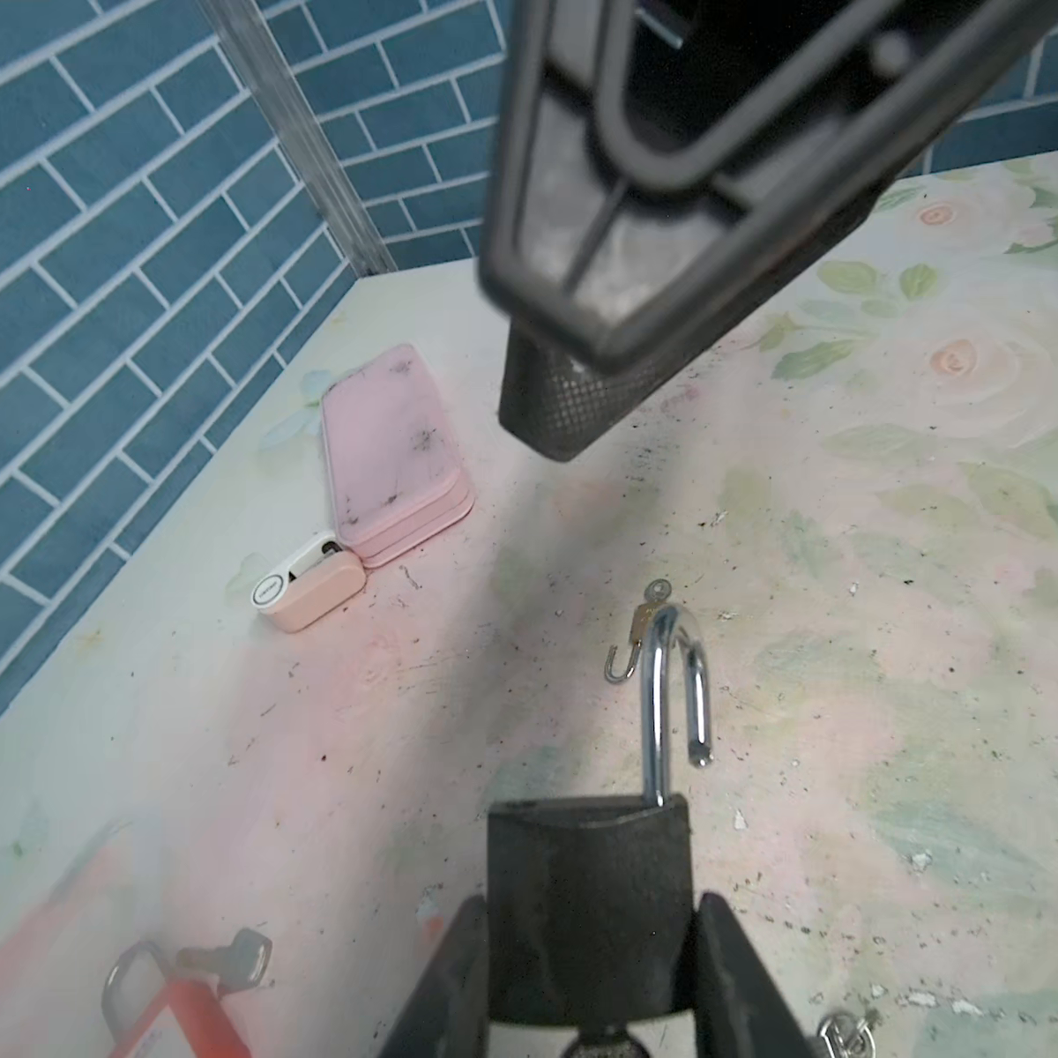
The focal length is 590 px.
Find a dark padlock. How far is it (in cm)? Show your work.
Position in the image: (592, 879)
Edges: (492, 807), (688, 821)
Apparent size = sqrt((688 - 492)^2 + (821 - 807)^2) = 196 px
Actual size ≈ 3.0 cm
Distance = focal length * actual size / apparent size = 590 * 3.0 / 196 = 9.0 cm
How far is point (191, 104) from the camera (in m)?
0.55
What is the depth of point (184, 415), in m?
0.56
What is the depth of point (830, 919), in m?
0.21
